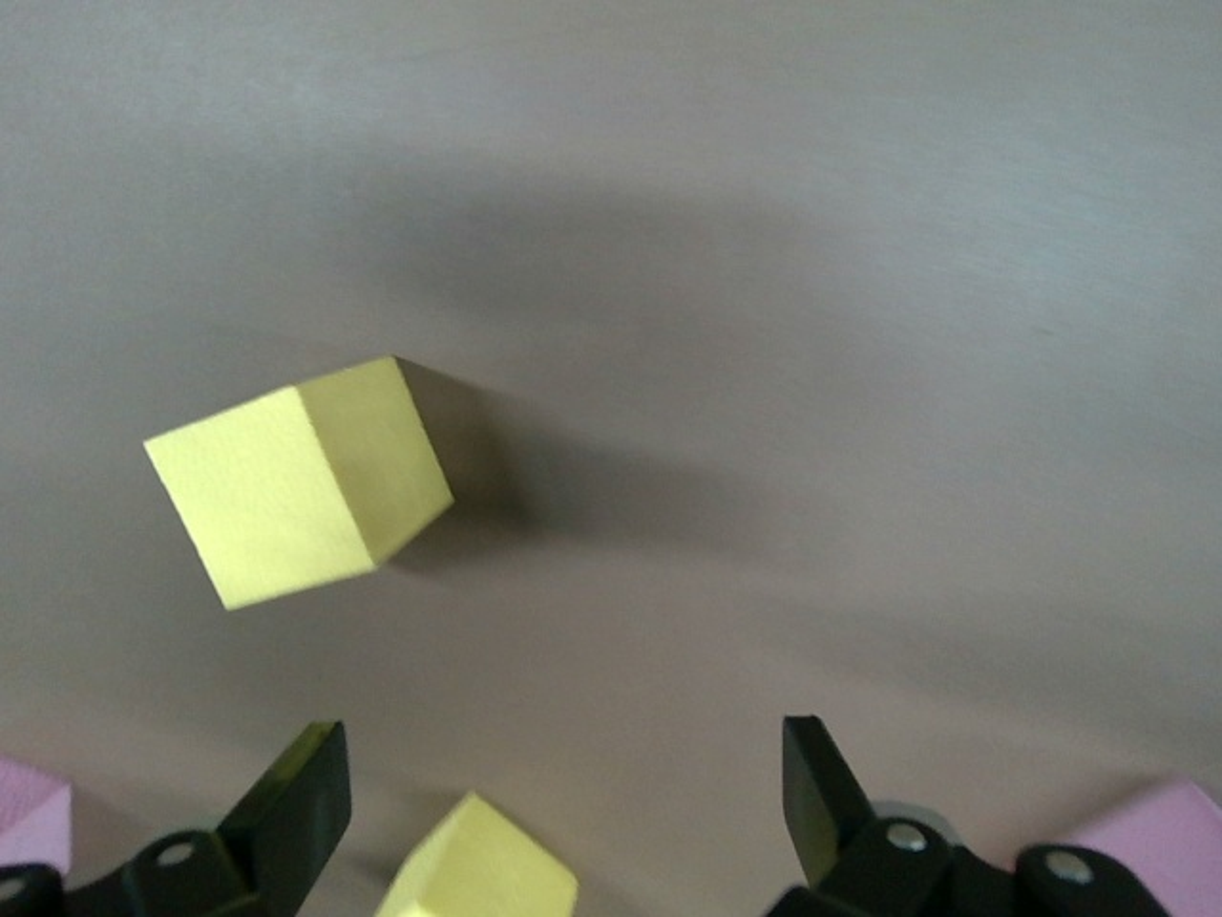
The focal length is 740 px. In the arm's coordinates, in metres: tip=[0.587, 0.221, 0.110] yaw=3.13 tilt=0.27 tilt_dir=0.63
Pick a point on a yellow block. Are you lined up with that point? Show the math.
Yellow block: at (308, 482)
Going straight down, the gripper lands at: (650, 539)
Offset right in the picture ≈ -0.089 m
Offset up in the picture ≈ 0.039 m
Picture right, in the arm's axes = (cos(yaw), sin(yaw)) = (cos(3.13), sin(3.13)) = (-1.000, 0.012)
Picture up, in the arm's axes = (-sin(yaw), cos(yaw)) = (-0.012, -1.000)
Move = offset right × picture right + offset up × picture up = -0.089 × (-1.000, 0.012) + 0.039 × (-0.012, -1.000) = (0.089, -0.040) m
New position = tip + move = (0.587, 0.221) + (0.089, -0.040) = (0.676, 0.181) m
Distance to move = √(0.089² + (-0.040)²) = 0.098 m
Lined up (within 0.02 m)? 0.098 ≥ 0.02, so no
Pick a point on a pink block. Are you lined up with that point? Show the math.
Pink block: at (35, 801)
Going straight down, the gripper lands at: (650, 539)
Offset right in the picture ≈ -0.313 m
Offset up in the picture ≈ -0.163 m
Picture right, in the arm's axes = (cos(yaw), sin(yaw)) = (cos(3.13), sin(3.13)) = (-1.000, 0.012)
Picture up, in the arm's axes = (-sin(yaw), cos(yaw)) = (-0.012, -1.000)
Move = offset right × picture right + offset up × picture up = -0.313 × (-1.000, 0.012) + (-0.163) × (-0.012, -1.000) = (0.315, 0.159) m
New position = tip + move = (0.587, 0.221) + (0.315, 0.159) = (0.902, 0.380) m
Distance to move = √(0.315² + 0.159²) = 0.353 m
Lined up (within 0.02 m)? 0.353 ≥ 0.02, so no
